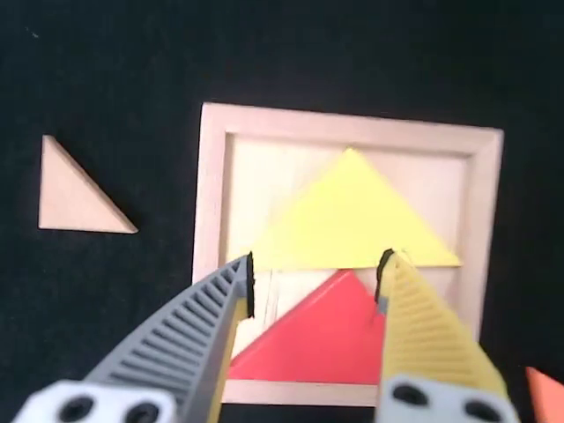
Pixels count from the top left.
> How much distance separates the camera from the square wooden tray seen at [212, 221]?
158 mm
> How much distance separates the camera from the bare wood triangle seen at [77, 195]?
152 mm
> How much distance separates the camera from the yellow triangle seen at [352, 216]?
161 mm
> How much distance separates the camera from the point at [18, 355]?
159 mm
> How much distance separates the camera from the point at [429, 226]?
165 mm
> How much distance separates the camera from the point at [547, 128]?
167 mm
